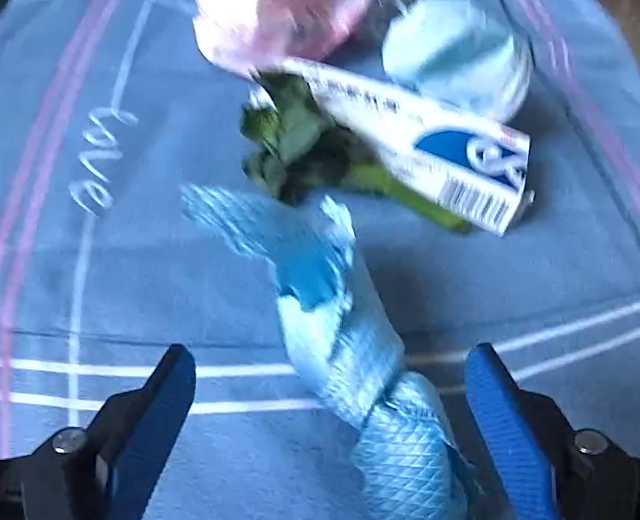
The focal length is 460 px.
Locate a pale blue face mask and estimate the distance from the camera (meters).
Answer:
(452,54), 0.191 meters

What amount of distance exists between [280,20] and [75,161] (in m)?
0.130

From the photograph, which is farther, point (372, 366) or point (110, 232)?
point (110, 232)

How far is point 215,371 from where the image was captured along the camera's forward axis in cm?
16.0

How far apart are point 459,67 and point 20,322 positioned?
0.226m

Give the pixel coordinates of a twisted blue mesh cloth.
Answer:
[407,463]

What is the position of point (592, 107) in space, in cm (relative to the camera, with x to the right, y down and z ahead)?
(20.1, -11.0, 28.1)

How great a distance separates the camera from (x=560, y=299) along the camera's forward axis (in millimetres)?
193

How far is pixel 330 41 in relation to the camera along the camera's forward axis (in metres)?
0.248

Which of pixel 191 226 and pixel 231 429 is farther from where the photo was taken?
pixel 191 226

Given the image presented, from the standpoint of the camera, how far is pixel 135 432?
2.99 inches

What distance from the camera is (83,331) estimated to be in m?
0.159

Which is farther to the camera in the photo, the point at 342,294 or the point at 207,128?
the point at 207,128

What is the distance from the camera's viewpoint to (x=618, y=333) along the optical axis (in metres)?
0.187

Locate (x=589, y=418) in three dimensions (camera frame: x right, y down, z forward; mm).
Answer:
(115, 70, 164)

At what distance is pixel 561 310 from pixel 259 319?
0.135m

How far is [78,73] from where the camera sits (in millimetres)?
236

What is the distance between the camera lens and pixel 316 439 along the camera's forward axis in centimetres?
15.2

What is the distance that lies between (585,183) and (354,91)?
0.483ft
